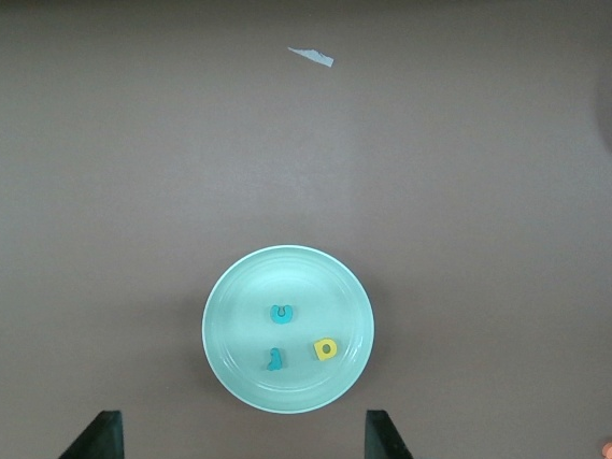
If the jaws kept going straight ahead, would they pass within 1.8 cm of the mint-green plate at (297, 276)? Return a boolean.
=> false
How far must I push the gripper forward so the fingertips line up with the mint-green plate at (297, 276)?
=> 13.1 in
